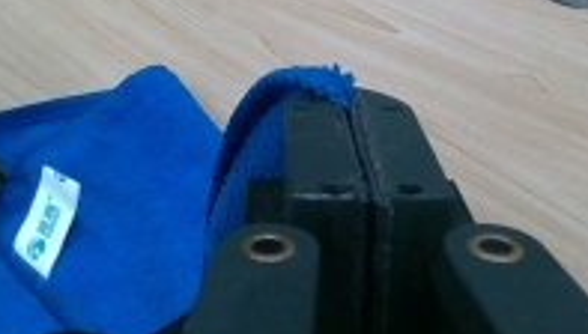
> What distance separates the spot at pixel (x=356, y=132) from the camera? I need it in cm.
9.7 centimeters
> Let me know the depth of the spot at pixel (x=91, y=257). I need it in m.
0.259 meters
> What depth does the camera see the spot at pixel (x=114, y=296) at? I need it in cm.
24.8 centimeters
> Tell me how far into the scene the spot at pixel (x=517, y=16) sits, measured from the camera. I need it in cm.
36.6 centimeters
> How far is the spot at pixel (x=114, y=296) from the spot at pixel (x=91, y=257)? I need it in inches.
0.8 inches
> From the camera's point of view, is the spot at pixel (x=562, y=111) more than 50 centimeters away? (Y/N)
N
